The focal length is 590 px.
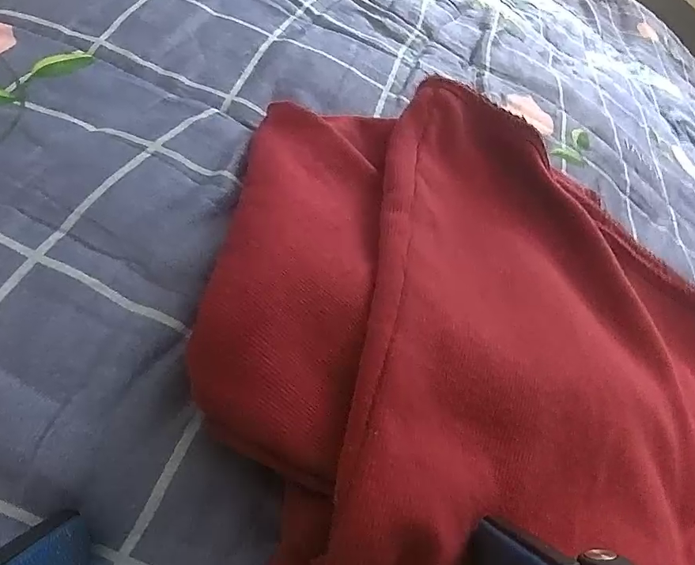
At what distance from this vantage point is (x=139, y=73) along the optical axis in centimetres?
23.7

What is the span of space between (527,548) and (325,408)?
0.064m

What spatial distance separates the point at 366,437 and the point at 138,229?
0.100 metres

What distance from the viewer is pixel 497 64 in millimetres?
438

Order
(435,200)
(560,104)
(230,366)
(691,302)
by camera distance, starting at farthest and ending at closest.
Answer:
(560,104)
(691,302)
(435,200)
(230,366)

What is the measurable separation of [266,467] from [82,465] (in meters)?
0.050

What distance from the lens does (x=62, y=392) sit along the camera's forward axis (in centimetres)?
14.1

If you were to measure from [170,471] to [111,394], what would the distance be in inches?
1.04

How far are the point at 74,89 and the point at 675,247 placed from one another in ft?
1.349

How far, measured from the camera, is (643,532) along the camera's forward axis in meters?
0.177

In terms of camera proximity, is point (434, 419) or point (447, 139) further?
point (447, 139)

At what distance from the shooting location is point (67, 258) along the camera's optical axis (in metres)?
0.165

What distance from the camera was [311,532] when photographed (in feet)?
0.467

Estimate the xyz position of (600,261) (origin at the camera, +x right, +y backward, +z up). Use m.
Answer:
(0.117, -0.258, 0.013)

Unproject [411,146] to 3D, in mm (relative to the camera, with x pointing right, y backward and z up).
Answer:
(27, -244, 57)

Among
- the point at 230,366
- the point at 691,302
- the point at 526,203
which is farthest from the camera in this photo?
the point at 691,302

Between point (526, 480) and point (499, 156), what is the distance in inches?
6.23

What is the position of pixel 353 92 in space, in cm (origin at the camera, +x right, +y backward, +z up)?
(0.5, -30.3, 10.1)

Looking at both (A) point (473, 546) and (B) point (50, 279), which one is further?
(B) point (50, 279)

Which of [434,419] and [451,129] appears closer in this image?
[434,419]

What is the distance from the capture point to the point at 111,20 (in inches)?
10.04

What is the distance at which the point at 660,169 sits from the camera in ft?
1.673

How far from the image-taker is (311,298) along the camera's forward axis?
6.72 inches
